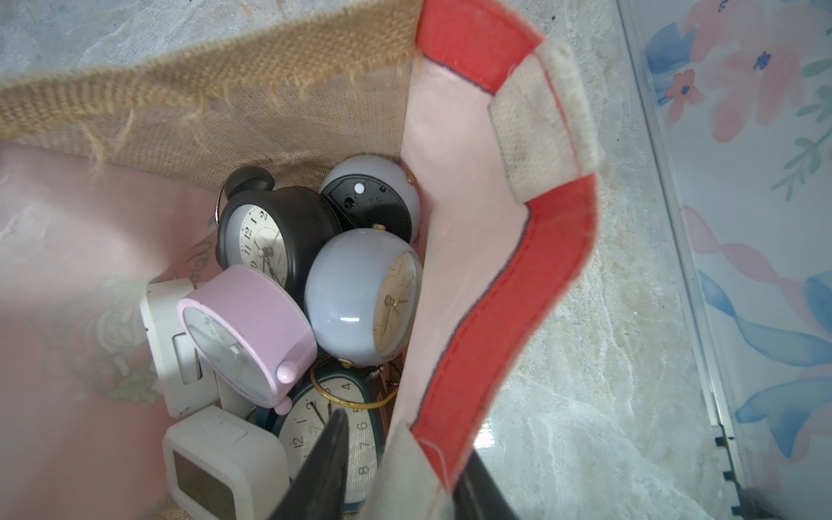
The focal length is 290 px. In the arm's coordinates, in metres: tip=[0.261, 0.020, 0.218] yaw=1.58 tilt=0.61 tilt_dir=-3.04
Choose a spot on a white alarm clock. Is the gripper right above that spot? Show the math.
White alarm clock: at (209, 463)
Where the gripper would land: (403, 426)
Offset right in the picture ≈ -0.118 m
Offset up in the picture ≈ -0.050 m
Picture right, in the arm's axes = (cos(yaw), sin(yaw)) = (cos(1.58), sin(1.58)) = (-0.009, 1.000)
Picture up, in the arm's axes = (-sin(yaw), cos(yaw)) = (-1.000, -0.009)
Move = offset right × picture right + offset up × picture up = -0.118 × (-0.009, 1.000) + (-0.050) × (-1.000, -0.009) = (0.051, -0.118) m
Goal = tip + move = (0.261, 0.020) + (0.051, -0.118) = (0.312, -0.098) m
Distance to move = √(0.051² + (-0.118)²) = 0.129 m
Lined up (within 0.02 m)? 0.129 ≥ 0.02, so no
